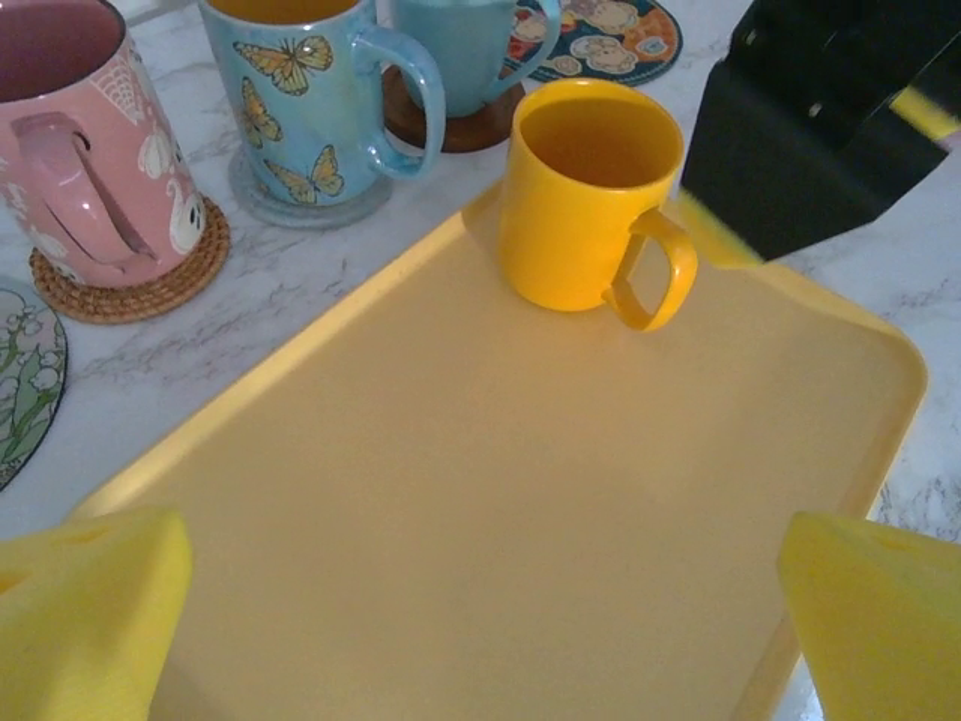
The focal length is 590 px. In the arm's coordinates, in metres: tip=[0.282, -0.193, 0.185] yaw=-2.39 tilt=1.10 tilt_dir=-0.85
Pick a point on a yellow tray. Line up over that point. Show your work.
Yellow tray: pixel (452, 497)
Where the gripper would land: (455, 661)
Offset right in the picture ~ -0.004 m
Offset up in the picture ~ 0.068 m
Picture right, in the arm's axes = (cos(yaw), sin(yaw)) = (cos(-2.39), sin(-2.39)) = (-0.731, -0.683)
Picture up, in the arm's axes = (-sin(yaw), cos(yaw)) = (0.683, -0.731)
Move = offset right * picture right + offset up * picture up = -0.004 * (-0.731, -0.683) + 0.068 * (0.683, -0.731) = (0.049, -0.047) m
Target = tip + move = (0.282, -0.193) + (0.049, -0.047) = (0.331, -0.240) m
Distance to move = sqrt(0.049**2 + (-0.047)**2) = 0.068 m
Lined up before the move (within 0.02 m)? 0.068 >= 0.02, so no
